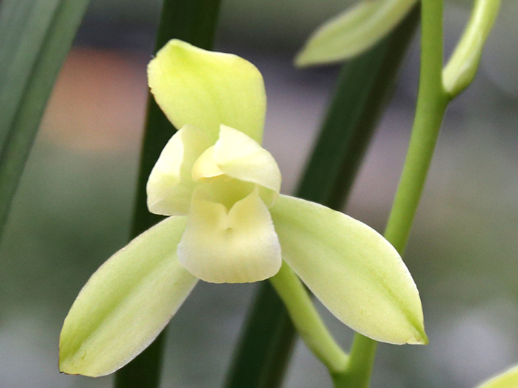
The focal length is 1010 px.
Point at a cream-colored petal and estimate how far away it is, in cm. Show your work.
Location: (126, 303)
Edges: (70, 372), (185, 218)
Size in pixels = sqrt((185 - 70)^2 + (372 - 218)^2) = 192 px
Real size: about 2.2 cm
Distance = focal length * real size / size in pixels = 1010 * 2.2 / 192 = 11.6 cm
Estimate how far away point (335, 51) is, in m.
0.16
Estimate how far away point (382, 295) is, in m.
0.11
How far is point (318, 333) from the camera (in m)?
0.12
